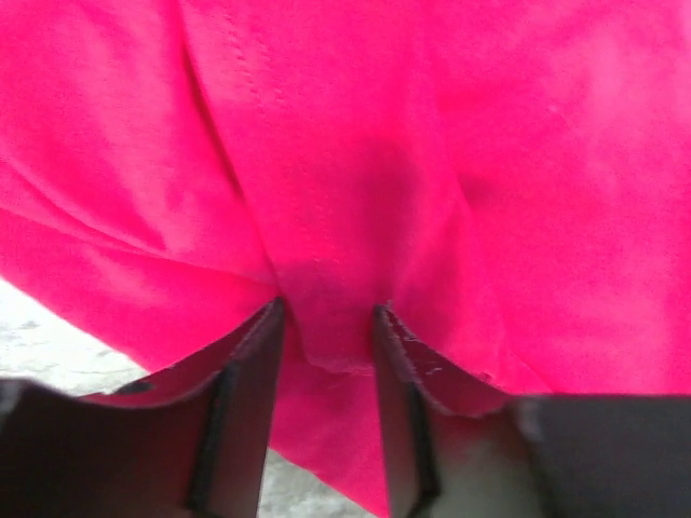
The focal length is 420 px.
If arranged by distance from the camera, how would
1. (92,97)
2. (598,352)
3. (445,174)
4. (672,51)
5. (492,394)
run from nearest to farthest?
1. (492,394)
2. (92,97)
3. (445,174)
4. (672,51)
5. (598,352)

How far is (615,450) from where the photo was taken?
30 millimetres

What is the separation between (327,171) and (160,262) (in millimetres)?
63

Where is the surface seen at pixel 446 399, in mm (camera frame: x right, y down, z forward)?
(17, 23, 69)

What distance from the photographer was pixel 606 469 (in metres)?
0.030

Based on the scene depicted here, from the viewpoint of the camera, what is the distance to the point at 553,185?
0.162 m

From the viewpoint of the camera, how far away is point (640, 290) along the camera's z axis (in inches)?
7.35

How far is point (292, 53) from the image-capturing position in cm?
12.3

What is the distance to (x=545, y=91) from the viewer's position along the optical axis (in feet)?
0.501

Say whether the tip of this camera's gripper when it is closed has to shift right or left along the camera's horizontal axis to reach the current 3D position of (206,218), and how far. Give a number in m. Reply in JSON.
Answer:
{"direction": "left", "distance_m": 0.037}

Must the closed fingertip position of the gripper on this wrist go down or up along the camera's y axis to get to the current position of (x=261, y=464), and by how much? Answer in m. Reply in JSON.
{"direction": "down", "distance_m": 0.037}

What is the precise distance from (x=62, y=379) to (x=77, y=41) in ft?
0.368

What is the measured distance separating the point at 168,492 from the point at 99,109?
10.4 cm

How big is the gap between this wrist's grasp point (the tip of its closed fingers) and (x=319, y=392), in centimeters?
3.6

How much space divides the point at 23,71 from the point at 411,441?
0.132m

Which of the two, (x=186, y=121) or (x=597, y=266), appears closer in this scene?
(x=186, y=121)

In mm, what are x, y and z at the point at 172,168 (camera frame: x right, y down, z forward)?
(-52, -28, 126)

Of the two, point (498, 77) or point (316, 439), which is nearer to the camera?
point (498, 77)

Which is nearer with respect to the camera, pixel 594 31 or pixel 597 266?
pixel 594 31

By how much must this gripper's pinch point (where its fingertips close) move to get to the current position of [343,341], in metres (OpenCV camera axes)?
(0.006, 0.011, 0.002)

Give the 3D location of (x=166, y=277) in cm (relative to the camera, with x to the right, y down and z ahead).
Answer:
(-6.0, 0.5, 14.2)

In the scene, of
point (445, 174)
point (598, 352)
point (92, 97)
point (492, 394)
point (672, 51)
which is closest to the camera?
point (492, 394)

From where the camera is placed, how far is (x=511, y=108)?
0.151 meters

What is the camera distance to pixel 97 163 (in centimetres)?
11.8

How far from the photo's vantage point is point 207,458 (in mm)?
69

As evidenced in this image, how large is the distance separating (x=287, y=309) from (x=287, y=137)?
5.8 centimetres
